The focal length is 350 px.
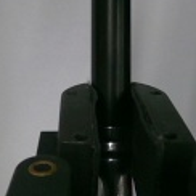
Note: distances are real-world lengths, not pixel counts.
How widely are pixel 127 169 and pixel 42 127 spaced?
10.6 cm

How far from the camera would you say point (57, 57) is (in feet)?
0.667

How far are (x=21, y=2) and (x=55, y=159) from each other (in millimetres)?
159

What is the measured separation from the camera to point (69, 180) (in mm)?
66

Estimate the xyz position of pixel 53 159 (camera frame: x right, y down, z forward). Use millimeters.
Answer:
(-9, 13, 72)

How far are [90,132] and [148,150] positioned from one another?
0.046 feet

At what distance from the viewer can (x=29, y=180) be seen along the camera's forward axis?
6.6 centimetres

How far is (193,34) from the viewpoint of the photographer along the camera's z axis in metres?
0.219

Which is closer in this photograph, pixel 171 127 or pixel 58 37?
pixel 171 127

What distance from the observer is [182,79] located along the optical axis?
0.210 meters

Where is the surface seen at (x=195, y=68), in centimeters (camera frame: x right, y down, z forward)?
(5.8, -1.8, 21.3)

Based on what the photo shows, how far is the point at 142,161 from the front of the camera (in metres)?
0.084

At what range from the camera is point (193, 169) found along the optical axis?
0.233 feet

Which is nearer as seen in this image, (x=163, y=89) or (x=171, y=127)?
(x=171, y=127)

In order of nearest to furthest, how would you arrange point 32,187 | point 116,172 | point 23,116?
point 32,187, point 116,172, point 23,116

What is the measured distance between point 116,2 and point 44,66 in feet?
0.389

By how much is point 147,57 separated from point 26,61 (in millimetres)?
72

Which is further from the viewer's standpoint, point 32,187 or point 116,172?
point 116,172

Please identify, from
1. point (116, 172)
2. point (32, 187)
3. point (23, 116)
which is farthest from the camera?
point (23, 116)

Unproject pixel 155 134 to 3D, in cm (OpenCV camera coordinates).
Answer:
(1.2, 0.8, 7.7)

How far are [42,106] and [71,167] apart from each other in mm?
125

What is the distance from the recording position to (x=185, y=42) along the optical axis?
0.710ft

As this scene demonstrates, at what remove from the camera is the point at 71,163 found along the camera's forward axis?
0.073 metres
